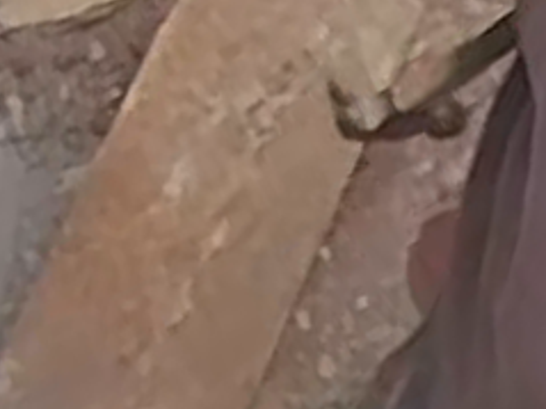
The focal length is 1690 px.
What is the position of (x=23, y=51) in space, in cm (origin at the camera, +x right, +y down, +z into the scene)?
(-23.8, -14.7, 160.4)

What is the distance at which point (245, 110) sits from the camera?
4.765 ft

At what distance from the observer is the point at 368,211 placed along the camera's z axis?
1.432 m

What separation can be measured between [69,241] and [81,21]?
0.297m

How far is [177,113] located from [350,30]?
0.569ft

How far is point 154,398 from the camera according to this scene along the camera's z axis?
135.4 centimetres

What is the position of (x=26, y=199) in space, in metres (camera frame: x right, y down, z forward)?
(-0.221, -0.004, 1.500)

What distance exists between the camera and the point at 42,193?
1.508 m

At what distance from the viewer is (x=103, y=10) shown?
5.306ft

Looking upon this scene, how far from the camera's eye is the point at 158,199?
4.648 feet

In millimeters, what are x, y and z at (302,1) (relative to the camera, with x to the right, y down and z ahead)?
(26, -180, 1504)

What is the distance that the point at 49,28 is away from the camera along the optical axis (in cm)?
160.5

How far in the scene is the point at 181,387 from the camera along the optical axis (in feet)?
4.450

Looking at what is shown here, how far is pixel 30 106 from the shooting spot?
1.552 m
